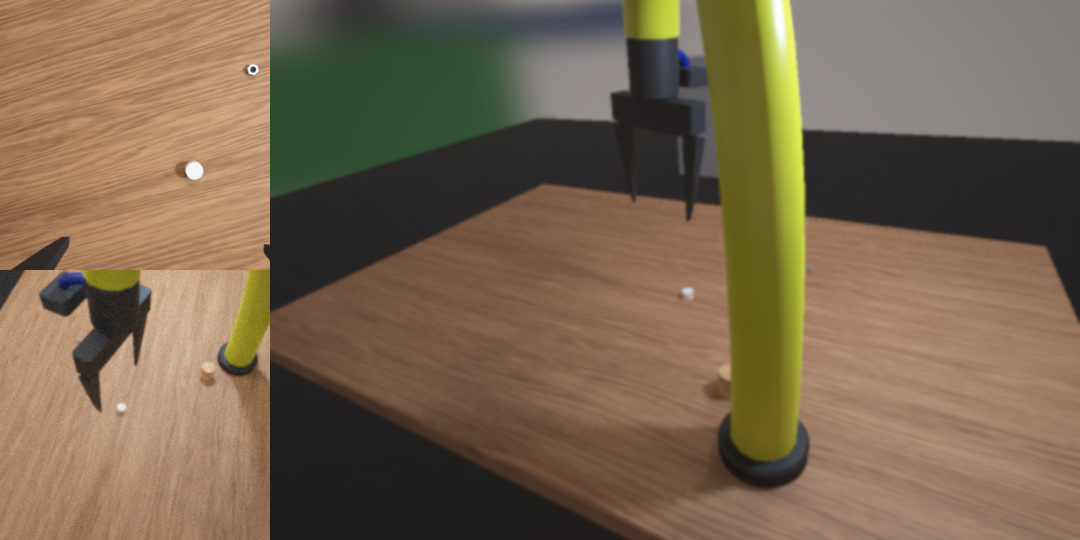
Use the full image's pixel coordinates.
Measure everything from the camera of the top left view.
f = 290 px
(1) Any idea how far the nut seen at (253, 66) is from the cap seen at (193, 170)?
Solution: Roughly 119 millimetres.
(2) Is point (108, 166) less than 500 millimetres from the camera?
Solution: Yes.
(3) Is distance camera to point (164, 245) smaller than 230 millimetres?
Solution: No.
(4) Along the viewing direction, how far away is the cap seen at (193, 170)?
Solution: Roughly 287 millimetres.
